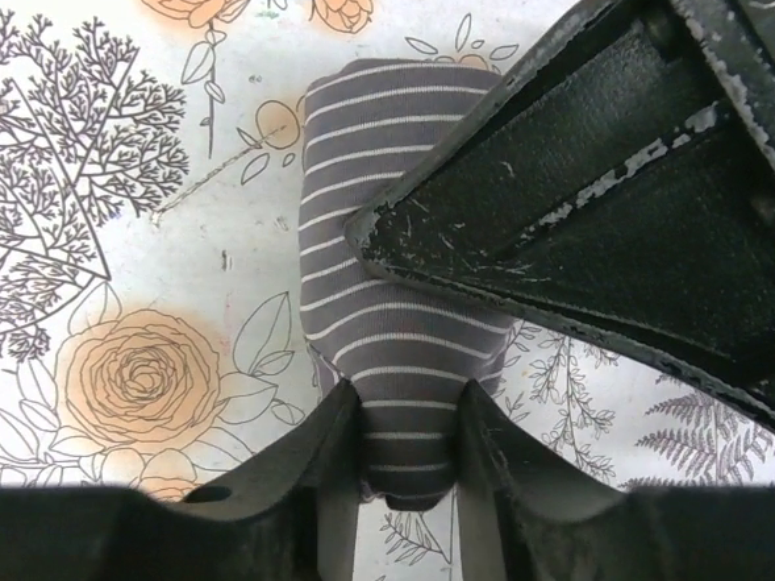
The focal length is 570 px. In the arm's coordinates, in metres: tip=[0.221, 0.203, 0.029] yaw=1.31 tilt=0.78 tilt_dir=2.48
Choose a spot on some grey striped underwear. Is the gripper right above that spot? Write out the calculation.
Grey striped underwear: pixel (395, 339)
Going straight down, the gripper lands at: (375, 364)
Offset right in the image ≈ -0.010 m (measured parallel to the ground, though from here the point appears right of the landing spot)
Offset up in the image ≈ 0.018 m
Image right, in the arm's axes = (cos(yaw), sin(yaw)) = (cos(1.31), sin(1.31)) = (0.258, 0.966)
Image up, in the arm's axes = (-sin(yaw), cos(yaw)) = (-0.966, 0.258)
Move = offset right * image right + offset up * image up = -0.010 * (0.258, 0.966) + 0.018 * (-0.966, 0.258) = (-0.020, -0.005) m
Target = tip + move = (0.221, 0.203) + (-0.020, -0.005) = (0.201, 0.198) m
Distance to move = sqrt((-0.020)^2 + (-0.005)^2) = 0.021 m
Lined up (within 0.02 m)? 0.021 >= 0.02, so no
